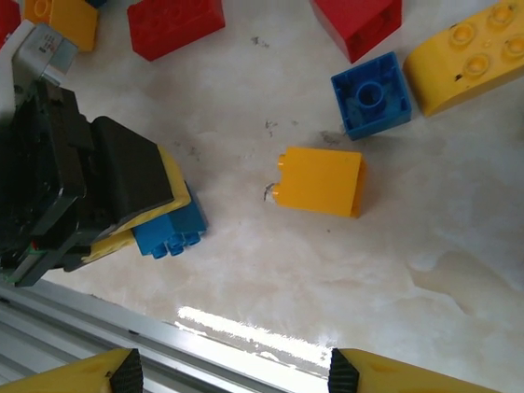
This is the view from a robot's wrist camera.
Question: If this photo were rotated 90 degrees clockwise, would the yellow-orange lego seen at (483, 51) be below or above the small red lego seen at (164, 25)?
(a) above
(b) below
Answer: b

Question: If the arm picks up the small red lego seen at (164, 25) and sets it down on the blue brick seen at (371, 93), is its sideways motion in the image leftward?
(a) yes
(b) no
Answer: b

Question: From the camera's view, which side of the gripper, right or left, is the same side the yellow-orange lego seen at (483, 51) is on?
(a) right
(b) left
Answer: a

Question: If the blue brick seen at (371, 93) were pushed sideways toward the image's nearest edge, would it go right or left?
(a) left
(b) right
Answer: b

